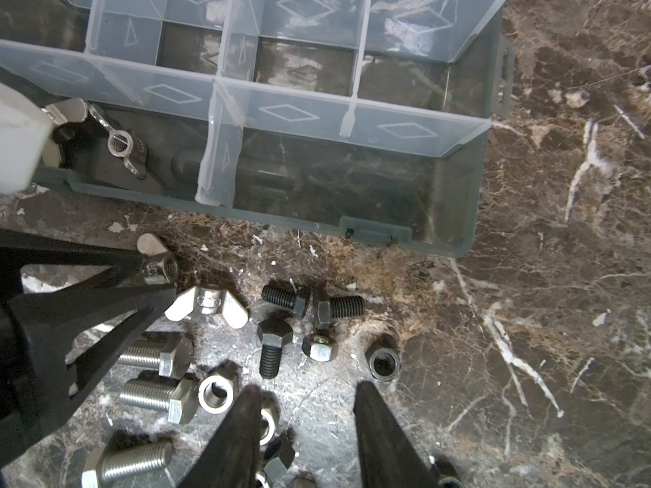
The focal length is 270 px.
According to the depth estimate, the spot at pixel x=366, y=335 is 199 millimeters from the camera.
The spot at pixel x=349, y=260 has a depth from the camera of 200 millimeters.
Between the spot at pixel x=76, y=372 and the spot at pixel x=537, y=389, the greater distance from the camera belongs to the spot at pixel x=537, y=389.
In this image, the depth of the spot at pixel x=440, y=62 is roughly 203 millimeters.
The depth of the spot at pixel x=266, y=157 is 197 millimeters.
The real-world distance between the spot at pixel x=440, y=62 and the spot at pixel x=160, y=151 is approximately 213 millimeters.
